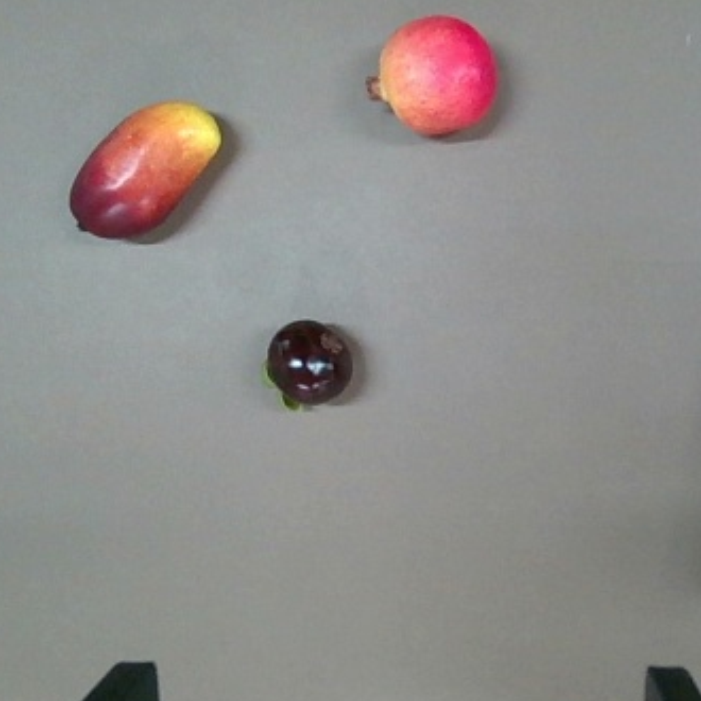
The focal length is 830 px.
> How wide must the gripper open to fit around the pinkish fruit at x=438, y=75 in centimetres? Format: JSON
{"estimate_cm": 7.9}
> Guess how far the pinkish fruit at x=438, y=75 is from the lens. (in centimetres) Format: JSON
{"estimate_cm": 52.6}
